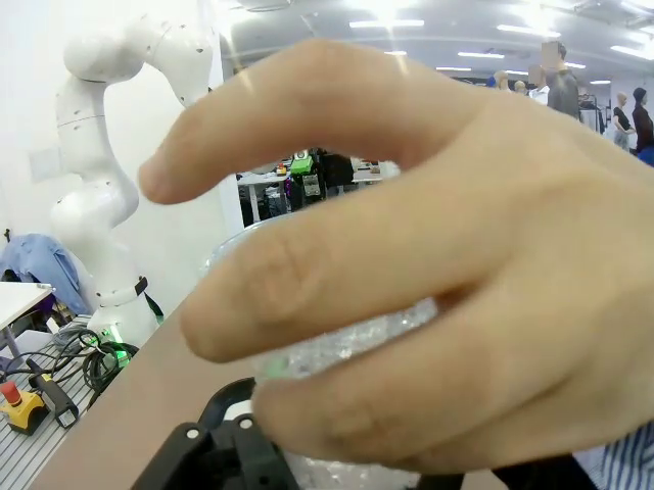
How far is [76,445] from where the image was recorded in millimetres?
371

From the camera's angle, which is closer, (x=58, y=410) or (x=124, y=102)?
(x=58, y=410)

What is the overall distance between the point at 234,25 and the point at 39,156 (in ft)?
11.108

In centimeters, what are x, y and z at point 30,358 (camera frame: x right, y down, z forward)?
(-70.6, 24.8, 68.5)

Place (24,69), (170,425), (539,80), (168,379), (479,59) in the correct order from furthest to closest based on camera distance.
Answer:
(479,59) → (539,80) → (24,69) → (168,379) → (170,425)

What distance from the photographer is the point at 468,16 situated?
417.6 cm

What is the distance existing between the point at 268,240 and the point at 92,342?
0.845 meters

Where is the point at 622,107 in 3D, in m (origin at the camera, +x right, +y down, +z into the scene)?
(4.221, -2.084, 3.631)

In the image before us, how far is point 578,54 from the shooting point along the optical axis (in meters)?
4.321

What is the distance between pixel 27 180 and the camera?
195.7cm

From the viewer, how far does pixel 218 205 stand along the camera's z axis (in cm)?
187.5

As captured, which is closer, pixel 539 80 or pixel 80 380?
pixel 80 380

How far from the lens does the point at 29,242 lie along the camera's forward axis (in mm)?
2022

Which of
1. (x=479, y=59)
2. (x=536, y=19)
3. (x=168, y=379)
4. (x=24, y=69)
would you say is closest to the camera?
(x=168, y=379)

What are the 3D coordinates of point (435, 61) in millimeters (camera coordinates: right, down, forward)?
(1758, -2973, 4958)

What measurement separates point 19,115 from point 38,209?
67.7 cm

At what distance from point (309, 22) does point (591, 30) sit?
13.757 ft

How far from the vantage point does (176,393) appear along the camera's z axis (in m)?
0.472

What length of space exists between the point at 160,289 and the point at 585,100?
4.585 m

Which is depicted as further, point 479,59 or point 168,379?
point 479,59

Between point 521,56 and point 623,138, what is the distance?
211.9 centimetres

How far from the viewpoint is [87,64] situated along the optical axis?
0.521 metres

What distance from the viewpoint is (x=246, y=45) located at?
189.52 inches
